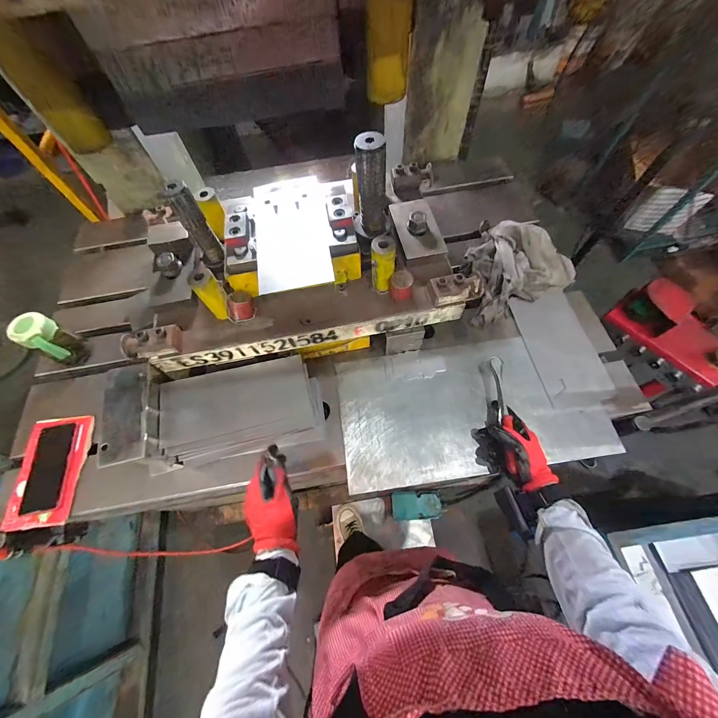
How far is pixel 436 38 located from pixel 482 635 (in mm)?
1045

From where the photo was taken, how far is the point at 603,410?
602mm

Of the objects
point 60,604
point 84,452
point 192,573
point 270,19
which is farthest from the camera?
point 192,573

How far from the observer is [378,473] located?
569mm

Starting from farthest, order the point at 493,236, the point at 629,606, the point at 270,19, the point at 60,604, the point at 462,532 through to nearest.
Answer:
the point at 462,532, the point at 60,604, the point at 493,236, the point at 629,606, the point at 270,19

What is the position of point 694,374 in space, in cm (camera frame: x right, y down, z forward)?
(97.7, 4.6, 90.1)

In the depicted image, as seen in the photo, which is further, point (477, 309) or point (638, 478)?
point (638, 478)

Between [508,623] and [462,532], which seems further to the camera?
[462,532]

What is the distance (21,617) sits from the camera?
830 mm

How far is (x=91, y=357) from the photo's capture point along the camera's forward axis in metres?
0.720

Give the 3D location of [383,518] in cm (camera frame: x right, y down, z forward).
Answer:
(9.7, 64.2, 124.5)

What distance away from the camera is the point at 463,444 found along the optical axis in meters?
0.580

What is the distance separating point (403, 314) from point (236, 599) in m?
0.482

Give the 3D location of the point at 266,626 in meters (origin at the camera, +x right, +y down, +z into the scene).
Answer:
(-0.106, 0.305, 0.354)

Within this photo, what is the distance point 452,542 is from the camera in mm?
1214

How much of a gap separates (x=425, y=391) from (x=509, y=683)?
0.449 metres

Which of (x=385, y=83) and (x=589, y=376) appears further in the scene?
(x=589, y=376)

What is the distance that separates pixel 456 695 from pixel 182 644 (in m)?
1.705

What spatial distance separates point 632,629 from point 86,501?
854mm

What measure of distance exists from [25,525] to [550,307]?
3.732 ft

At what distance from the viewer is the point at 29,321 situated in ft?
1.988

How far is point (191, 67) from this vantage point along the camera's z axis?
0.292 metres

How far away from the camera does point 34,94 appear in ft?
0.866
